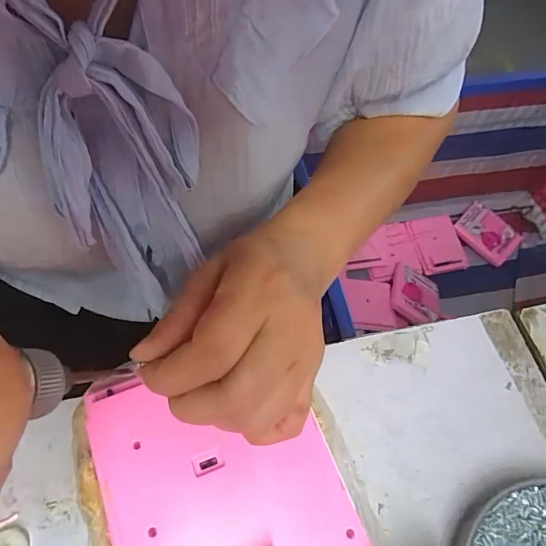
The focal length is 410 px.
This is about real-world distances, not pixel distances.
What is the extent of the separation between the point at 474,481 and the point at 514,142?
3.916 ft

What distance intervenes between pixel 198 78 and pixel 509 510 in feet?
1.04

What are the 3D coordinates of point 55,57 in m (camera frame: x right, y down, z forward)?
(-0.098, -0.096, 0.181)

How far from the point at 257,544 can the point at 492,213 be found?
3.887ft

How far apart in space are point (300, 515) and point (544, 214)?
4.274 ft

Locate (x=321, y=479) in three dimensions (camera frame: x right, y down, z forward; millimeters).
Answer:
(26, 116, 228)

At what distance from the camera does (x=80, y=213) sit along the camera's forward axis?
206 mm

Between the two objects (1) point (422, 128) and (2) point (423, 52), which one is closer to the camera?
(2) point (423, 52)

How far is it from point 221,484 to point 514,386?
237mm

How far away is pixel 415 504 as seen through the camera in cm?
28.0

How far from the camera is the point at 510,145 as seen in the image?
48.72 inches

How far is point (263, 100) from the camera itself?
0.777 feet

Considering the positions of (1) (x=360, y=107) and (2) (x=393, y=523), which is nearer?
(2) (x=393, y=523)

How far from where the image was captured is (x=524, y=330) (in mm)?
341

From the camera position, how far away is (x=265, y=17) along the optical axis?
20.8cm

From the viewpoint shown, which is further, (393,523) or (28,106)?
(393,523)

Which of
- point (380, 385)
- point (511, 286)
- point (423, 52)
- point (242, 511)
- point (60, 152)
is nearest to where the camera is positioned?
point (60, 152)

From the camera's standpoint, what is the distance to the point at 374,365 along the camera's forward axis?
0.32 metres

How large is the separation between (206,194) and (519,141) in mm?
1239

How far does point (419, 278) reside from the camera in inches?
41.09

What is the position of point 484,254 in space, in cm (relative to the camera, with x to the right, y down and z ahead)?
(56.6, -4.5, 116.9)

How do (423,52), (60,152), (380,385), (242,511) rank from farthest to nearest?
(380,385) → (423,52) → (242,511) → (60,152)

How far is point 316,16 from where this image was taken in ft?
0.71
